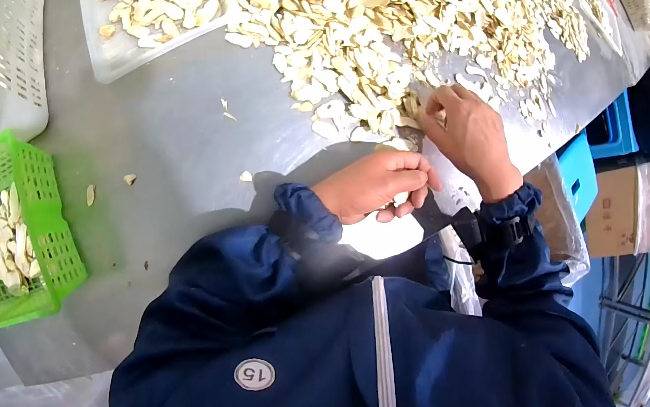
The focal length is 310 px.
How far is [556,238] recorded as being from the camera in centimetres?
65.2

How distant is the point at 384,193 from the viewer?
1.033 feet

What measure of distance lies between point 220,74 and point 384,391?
1.220ft

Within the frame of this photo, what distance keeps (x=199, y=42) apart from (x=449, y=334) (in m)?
0.422

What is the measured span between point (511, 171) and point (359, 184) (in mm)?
174

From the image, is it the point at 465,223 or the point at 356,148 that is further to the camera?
the point at 356,148

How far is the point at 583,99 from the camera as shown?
49.7 centimetres

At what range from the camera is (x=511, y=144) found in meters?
0.435

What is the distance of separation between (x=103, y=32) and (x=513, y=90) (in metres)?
0.642

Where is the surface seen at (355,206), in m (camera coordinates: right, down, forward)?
(0.032, 0.003, 0.320)

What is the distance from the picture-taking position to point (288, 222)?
0.320 metres

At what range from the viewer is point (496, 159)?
11.71 inches

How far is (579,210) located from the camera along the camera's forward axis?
0.765m

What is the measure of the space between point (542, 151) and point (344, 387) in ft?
1.705

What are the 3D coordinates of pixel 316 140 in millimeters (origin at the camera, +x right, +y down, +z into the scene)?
(-10, -77, 371)

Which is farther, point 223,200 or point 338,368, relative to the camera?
point 223,200

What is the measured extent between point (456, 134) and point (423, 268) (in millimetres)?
226

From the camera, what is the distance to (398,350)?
20.7 centimetres

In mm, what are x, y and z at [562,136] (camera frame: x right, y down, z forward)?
(480, -123, 472)

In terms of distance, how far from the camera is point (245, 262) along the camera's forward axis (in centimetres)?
28.6
